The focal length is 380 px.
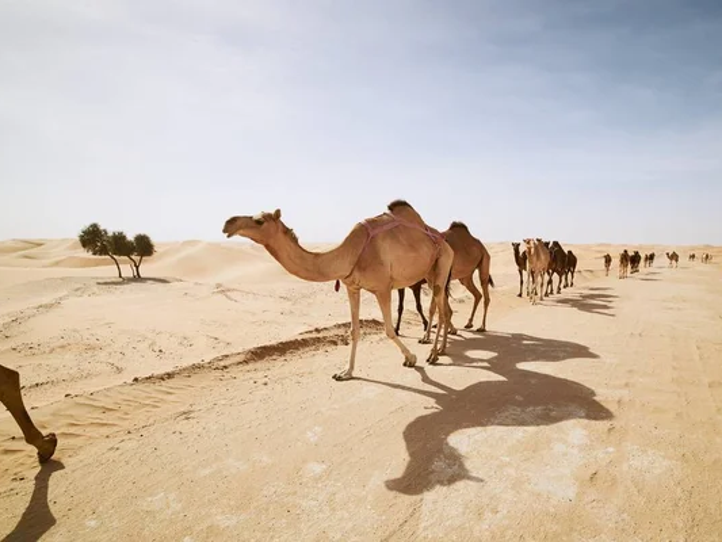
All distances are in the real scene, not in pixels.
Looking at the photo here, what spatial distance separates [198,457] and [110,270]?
3556cm

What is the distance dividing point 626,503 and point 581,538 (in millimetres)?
608

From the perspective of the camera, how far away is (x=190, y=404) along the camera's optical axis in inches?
202

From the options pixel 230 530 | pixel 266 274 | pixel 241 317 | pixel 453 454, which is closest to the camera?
pixel 230 530

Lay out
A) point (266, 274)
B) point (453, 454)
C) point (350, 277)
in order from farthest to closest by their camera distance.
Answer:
point (266, 274) > point (350, 277) > point (453, 454)

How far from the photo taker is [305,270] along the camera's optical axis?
512 centimetres

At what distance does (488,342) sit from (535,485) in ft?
17.7

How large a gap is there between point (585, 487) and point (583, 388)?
246cm

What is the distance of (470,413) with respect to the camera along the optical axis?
4.55 m

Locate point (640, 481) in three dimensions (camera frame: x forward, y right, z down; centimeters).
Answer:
(315, 229, 173)

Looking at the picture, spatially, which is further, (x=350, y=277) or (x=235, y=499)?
(x=350, y=277)

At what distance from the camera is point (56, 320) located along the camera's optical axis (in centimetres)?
984

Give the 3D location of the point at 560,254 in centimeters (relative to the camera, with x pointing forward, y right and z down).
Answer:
(1947, 1010, -84)

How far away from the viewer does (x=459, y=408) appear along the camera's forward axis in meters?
4.72

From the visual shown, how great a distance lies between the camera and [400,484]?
10.7 ft

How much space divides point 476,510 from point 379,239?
3.77 meters

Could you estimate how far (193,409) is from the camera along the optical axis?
16.1 feet

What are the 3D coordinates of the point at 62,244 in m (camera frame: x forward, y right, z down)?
(66.54, -52.78, -4.62)

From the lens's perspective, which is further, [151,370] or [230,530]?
[151,370]

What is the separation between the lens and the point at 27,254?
5197 centimetres

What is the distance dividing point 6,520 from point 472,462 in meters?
3.84

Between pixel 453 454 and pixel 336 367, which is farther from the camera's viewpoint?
pixel 336 367

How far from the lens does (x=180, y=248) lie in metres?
48.1
